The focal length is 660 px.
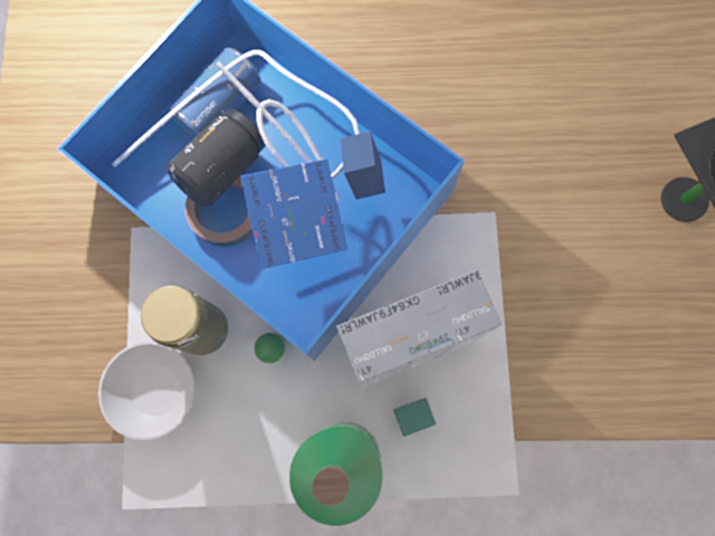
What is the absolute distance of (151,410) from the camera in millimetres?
863

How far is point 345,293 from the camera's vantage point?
889mm

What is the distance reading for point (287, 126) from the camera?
0.94 meters

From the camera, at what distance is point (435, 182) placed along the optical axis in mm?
917

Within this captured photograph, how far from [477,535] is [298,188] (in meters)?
1.00

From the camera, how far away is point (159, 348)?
854mm

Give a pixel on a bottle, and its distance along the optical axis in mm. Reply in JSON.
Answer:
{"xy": [336, 475], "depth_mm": 546}

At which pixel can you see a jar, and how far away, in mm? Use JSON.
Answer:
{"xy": [217, 158], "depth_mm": 830}

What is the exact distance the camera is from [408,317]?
0.68 meters

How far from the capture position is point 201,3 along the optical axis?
85.8cm

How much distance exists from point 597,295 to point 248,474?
0.51 meters

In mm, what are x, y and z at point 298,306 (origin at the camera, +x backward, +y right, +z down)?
(-887, -78, 52)

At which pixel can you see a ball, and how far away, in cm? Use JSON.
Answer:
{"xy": [269, 347], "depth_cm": 84.0}

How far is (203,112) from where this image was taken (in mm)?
880

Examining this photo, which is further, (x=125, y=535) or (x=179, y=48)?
(x=125, y=535)

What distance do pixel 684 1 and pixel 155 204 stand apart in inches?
32.12

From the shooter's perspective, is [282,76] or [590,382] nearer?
[590,382]

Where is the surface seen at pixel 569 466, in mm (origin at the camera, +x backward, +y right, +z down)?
(-1455, 465, 435)

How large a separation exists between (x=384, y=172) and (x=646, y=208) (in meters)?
0.36

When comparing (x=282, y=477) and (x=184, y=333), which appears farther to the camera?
(x=282, y=477)
